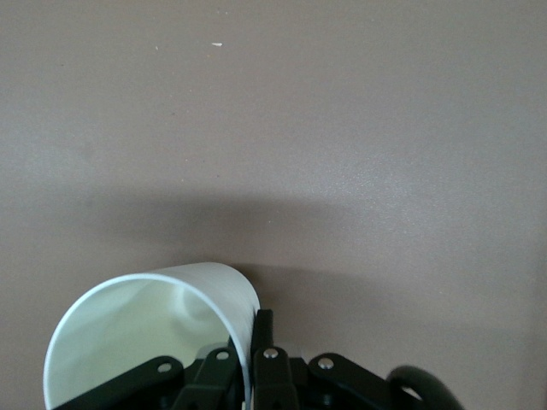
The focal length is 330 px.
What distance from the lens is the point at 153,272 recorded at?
0.417 ft

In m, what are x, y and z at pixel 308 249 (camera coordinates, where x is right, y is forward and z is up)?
(0.019, 0.199, -0.026)

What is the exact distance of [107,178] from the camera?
0.691 feet

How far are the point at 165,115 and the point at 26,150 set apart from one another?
9.8 centimetres

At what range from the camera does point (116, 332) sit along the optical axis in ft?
0.509

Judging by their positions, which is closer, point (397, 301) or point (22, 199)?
point (397, 301)

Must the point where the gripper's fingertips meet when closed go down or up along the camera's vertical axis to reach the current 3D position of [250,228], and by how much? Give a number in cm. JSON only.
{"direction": "up", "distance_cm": 4.6}

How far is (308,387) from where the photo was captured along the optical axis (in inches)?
4.22

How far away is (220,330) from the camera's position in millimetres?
200

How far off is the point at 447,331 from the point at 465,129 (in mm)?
118

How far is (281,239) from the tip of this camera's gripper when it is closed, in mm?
56

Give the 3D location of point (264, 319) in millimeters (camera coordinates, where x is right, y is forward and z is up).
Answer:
(-5, 149, -51)

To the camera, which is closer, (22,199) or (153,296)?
(153,296)

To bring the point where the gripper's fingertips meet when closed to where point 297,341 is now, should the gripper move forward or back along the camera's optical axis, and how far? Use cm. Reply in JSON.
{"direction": "forward", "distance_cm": 3.5}

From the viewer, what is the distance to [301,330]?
19.9cm

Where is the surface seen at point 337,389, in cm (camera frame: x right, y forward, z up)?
(1.8, 9.8, -5.5)

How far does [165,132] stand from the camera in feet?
0.680

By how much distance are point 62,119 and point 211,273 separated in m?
0.149

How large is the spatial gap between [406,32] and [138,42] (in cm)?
16.5

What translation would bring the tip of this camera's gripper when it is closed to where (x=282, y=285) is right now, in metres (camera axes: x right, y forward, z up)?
(0.015, 0.037, 0.012)

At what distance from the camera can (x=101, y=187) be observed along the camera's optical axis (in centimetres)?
21.1

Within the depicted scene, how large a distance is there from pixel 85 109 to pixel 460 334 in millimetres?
269

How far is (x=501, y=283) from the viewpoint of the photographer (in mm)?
188

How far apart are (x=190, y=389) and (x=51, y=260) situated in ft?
0.570

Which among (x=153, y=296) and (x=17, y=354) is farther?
(x=17, y=354)
